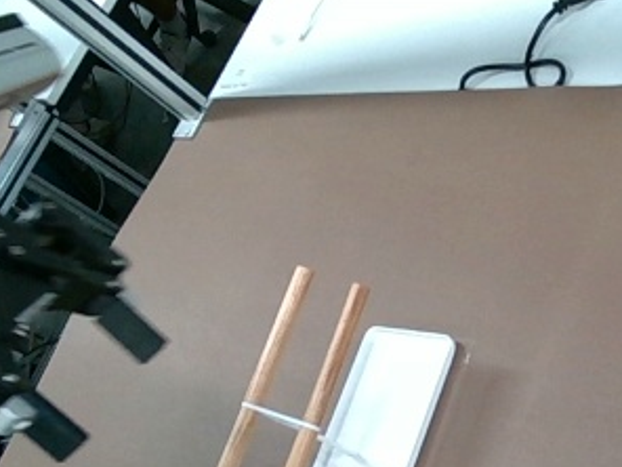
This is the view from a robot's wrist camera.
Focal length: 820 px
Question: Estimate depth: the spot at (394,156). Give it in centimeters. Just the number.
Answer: 90.1

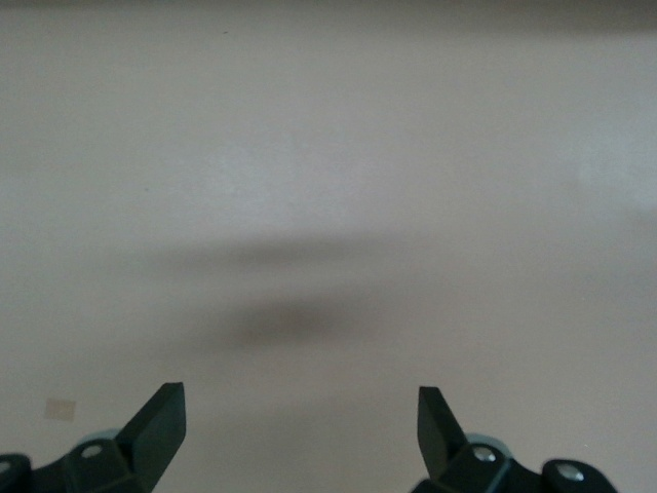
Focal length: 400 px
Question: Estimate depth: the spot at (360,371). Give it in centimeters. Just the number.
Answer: 47.9

